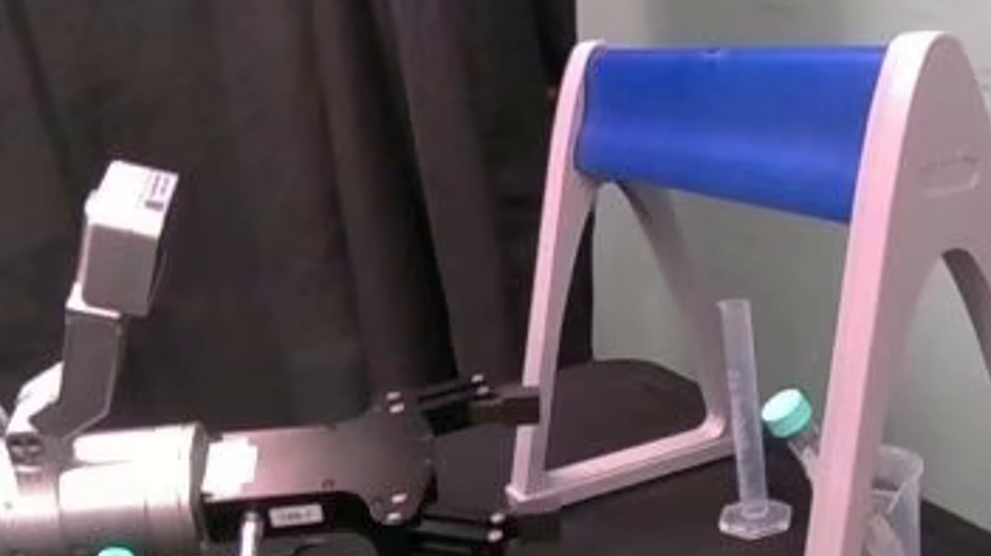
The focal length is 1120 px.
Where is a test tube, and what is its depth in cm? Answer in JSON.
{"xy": [752, 515], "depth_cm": 63.5}
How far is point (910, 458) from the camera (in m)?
0.54
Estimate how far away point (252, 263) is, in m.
1.27
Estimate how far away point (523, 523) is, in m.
0.46
